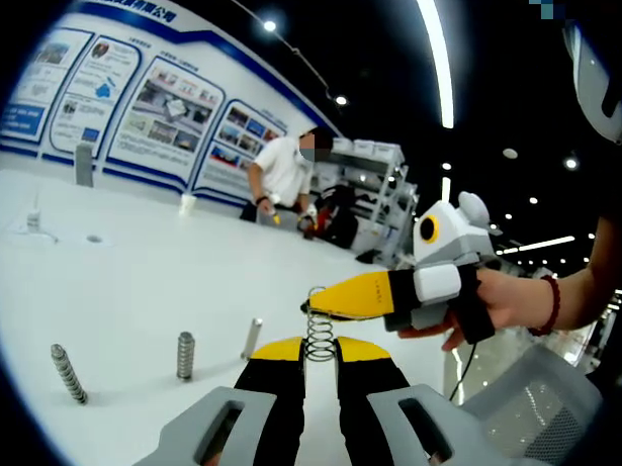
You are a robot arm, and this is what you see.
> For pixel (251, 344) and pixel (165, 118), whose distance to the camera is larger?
pixel (165, 118)
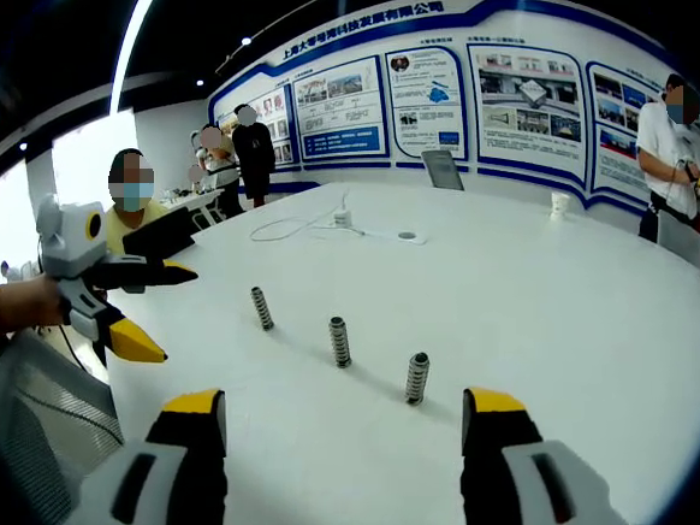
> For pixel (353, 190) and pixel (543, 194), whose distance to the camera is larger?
pixel (543, 194)
